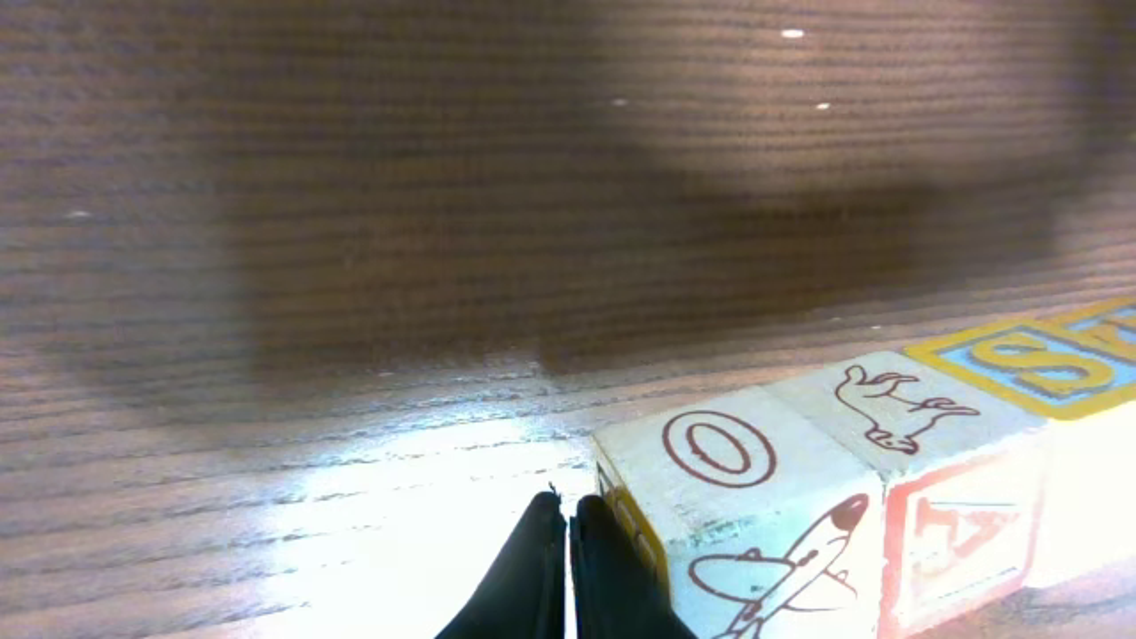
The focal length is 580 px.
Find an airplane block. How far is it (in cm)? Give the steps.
Pixel: (742, 497)
Edge pixels: (616, 513), (881, 513)
Size in the image = 881 - 616 = 265 px
Physical size ~ 3.9 cm
Depth = focal length * physical size / size in the image = 580 * 3.9 / 265 = 8.5 cm
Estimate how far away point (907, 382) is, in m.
0.103
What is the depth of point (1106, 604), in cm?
20.3
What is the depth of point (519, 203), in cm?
11.9
